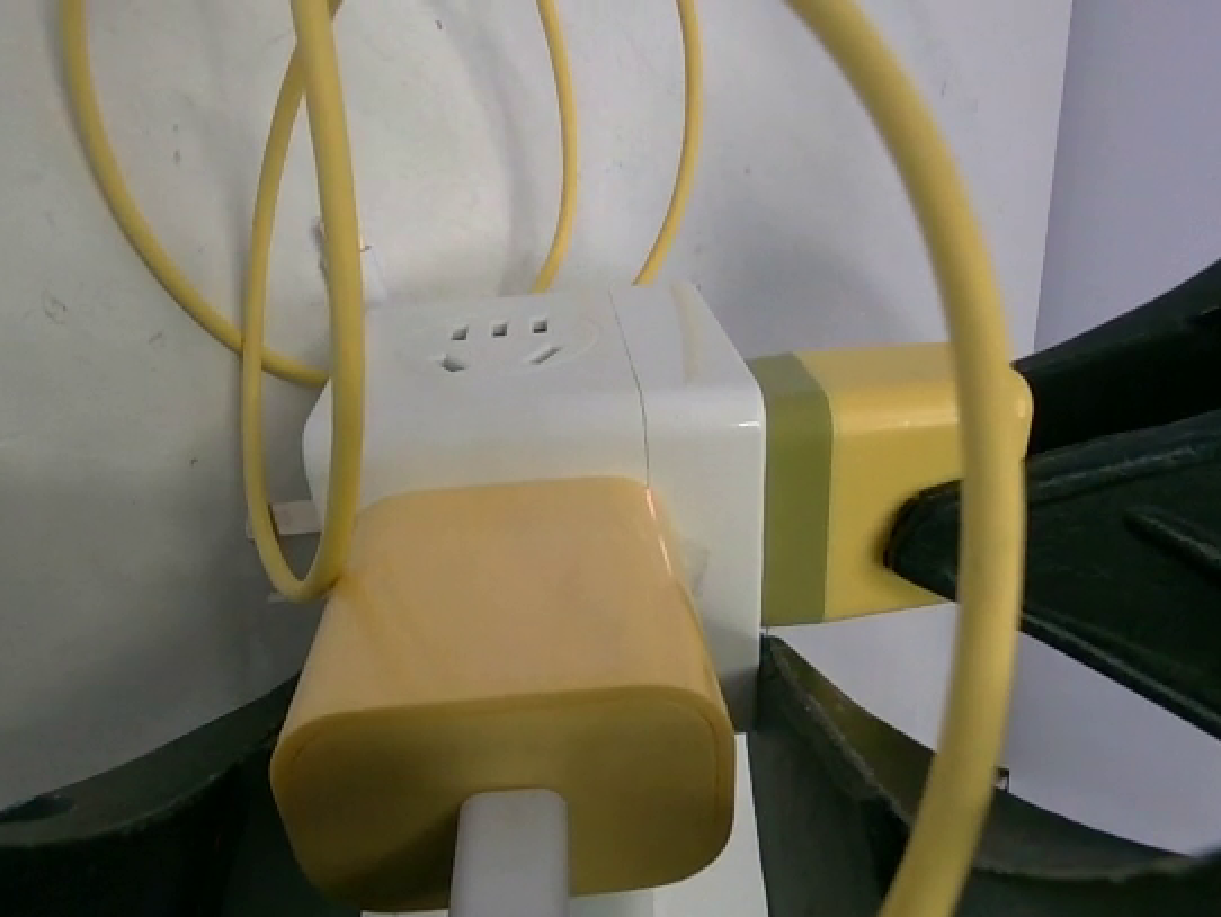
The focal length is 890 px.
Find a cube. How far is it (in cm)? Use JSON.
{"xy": [544, 370], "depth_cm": 12.2}
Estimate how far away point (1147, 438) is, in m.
0.128
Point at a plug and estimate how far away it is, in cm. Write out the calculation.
Location: (906, 485)
Edges: (852, 349), (865, 612)
Apparent size = √((865 - 852)² + (612 - 349)²) = 263 px
Actual size ≈ 4.2 cm
Depth = focal length · actual size / apparent size = 890 · 4.2 / 263 = 14.2 cm
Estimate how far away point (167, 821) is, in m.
0.070
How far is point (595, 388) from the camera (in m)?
0.116
